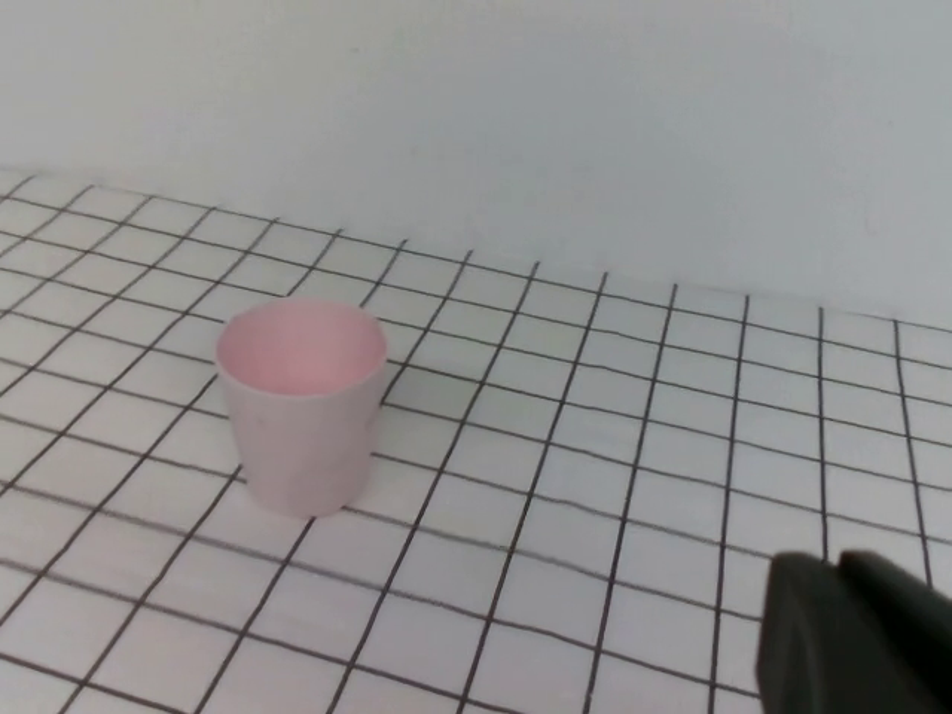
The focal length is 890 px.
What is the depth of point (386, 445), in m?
0.471
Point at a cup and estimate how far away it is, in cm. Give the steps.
Location: (299, 360)
Endpoints: (301, 298), (301, 515)
Span in the image = 515 - 298 = 217 px
Actual span ≈ 10.4 cm
Depth = focal length × actual span / span in the image = 890 × 10.4 / 217 = 42.7 cm
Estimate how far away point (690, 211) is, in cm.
57.5
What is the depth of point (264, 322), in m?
0.426
